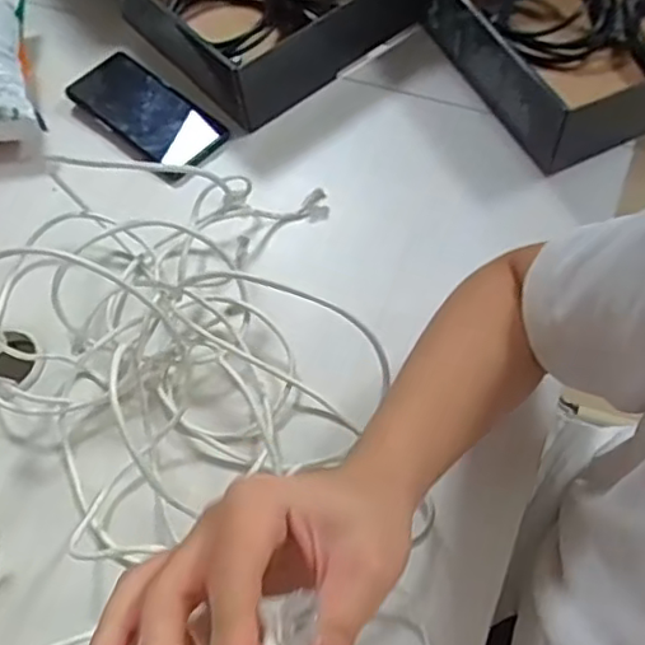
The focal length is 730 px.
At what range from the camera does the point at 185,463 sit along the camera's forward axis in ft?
1.844

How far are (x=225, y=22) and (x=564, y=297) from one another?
1.822 feet

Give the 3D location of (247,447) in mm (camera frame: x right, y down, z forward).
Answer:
(-58, 96, 559)

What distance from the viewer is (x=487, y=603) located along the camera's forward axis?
0.524 metres

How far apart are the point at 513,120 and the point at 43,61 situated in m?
0.487

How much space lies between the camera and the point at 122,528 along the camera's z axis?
0.537 meters

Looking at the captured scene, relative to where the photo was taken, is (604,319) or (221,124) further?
(221,124)

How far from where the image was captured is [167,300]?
0.579 m

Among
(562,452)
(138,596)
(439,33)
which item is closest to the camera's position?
(138,596)

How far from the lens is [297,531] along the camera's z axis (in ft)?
0.913

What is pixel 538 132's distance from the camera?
0.649 metres

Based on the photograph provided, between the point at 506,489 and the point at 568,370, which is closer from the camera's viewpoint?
the point at 568,370

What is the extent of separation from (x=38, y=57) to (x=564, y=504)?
2.259 feet

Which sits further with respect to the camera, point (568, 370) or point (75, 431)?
point (75, 431)

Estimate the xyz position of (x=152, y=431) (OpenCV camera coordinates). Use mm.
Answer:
(-131, 85, 563)

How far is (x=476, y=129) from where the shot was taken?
698 mm

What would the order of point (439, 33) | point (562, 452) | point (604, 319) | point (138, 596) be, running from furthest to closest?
point (439, 33), point (562, 452), point (604, 319), point (138, 596)

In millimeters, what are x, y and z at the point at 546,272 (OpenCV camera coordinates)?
(139, -31, 447)

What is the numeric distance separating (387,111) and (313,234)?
16.1cm

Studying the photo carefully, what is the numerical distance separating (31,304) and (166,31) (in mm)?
322

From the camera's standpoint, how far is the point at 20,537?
54.6 centimetres

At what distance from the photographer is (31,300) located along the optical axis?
63.9 cm

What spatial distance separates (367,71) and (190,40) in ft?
0.578
